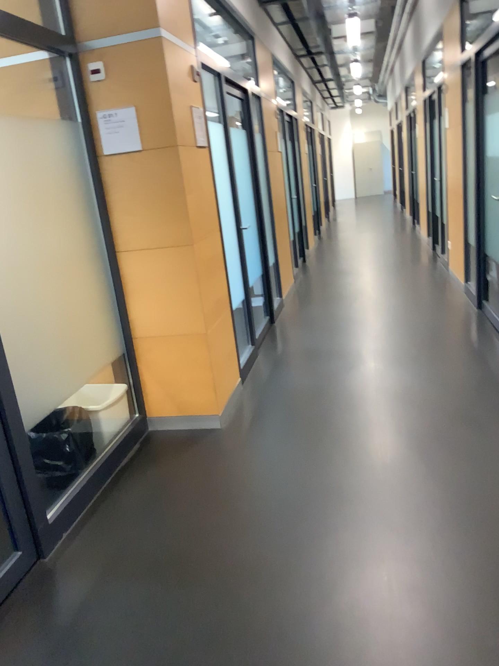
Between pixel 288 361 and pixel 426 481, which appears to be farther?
pixel 288 361

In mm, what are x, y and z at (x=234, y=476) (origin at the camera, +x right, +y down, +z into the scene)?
(-81, 710, 2705)

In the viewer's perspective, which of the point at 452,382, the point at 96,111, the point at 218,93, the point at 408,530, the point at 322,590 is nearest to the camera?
the point at 322,590

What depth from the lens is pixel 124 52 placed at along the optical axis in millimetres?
2703

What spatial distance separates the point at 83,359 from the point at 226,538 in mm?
1137

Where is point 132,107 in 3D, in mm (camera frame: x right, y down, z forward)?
(-594, -1129, 2783)

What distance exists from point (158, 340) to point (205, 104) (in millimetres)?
1553

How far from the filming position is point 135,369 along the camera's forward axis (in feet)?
10.7

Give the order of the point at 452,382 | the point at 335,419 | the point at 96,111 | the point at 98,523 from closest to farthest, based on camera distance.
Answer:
the point at 98,523
the point at 96,111
the point at 335,419
the point at 452,382

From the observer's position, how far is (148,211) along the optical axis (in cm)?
291

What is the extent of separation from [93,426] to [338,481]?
1.35m

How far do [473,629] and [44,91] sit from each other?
3.00 meters

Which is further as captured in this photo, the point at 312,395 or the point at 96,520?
the point at 312,395

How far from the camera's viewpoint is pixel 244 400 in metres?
3.56

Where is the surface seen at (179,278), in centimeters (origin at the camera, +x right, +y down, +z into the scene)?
(-38, -28, 298)

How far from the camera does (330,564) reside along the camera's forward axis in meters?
2.03

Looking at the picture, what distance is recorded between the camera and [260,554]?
2127mm

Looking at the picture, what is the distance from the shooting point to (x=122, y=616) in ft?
6.22

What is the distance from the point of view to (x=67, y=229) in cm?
295

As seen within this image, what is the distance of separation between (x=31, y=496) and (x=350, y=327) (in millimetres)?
3194

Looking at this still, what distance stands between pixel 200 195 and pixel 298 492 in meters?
1.64

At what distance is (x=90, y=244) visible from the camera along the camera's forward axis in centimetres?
304

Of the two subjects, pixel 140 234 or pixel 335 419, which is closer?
pixel 140 234
